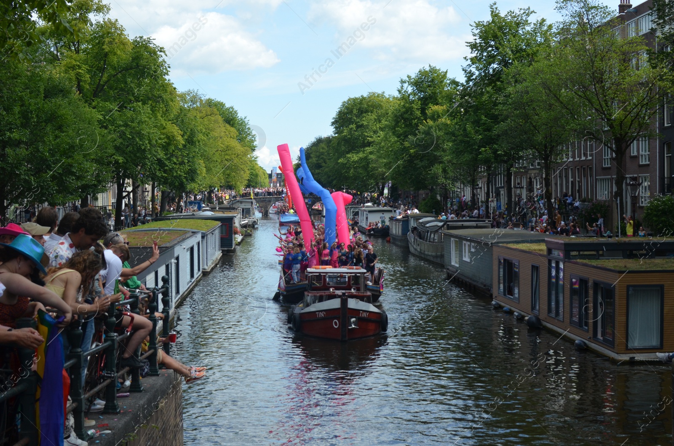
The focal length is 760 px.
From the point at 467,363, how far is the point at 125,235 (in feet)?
46.6

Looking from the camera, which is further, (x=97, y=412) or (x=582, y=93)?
(x=582, y=93)

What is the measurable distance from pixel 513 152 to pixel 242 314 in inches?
892

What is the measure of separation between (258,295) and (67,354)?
93.0 feet

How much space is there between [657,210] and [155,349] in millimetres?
30049

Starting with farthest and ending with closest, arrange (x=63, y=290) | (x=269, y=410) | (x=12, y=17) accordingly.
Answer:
(x=269, y=410) > (x=12, y=17) > (x=63, y=290)

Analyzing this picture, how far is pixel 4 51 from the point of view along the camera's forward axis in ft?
54.9

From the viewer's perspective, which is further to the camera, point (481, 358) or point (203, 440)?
point (481, 358)

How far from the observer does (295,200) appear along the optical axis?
119ft

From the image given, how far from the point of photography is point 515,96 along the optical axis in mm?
40469

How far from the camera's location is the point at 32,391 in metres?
5.23

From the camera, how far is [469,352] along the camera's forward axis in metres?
21.8

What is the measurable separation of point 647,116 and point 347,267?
51.7ft

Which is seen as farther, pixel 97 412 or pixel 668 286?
pixel 668 286

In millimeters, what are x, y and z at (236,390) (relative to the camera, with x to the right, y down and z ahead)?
(-2333, 3872, 17672)

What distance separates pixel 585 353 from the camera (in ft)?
66.1

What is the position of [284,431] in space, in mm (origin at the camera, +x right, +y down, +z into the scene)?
(-1005, 3977, 14531)

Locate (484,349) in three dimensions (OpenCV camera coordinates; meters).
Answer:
(4.24, 3.66, 22.03)

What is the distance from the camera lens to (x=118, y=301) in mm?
7453

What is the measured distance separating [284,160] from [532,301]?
1562 centimetres

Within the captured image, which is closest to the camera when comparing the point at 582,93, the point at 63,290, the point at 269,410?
the point at 63,290

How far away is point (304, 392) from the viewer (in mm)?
17500

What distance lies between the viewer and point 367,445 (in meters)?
13.8
